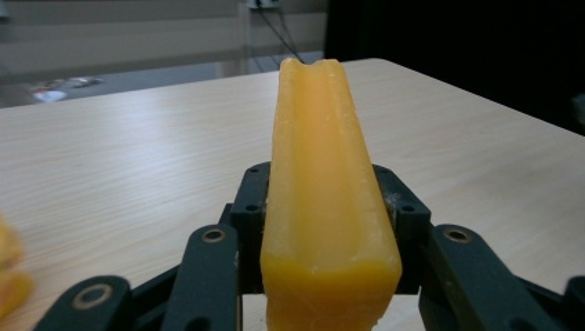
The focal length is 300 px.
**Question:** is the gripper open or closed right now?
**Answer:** closed around something

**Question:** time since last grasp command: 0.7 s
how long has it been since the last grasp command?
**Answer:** 0.7 s

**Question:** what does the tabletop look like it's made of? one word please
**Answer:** wood

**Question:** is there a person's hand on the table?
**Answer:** no, there's no hand on the table.

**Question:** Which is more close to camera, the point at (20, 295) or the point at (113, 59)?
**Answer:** the point at (20, 295)

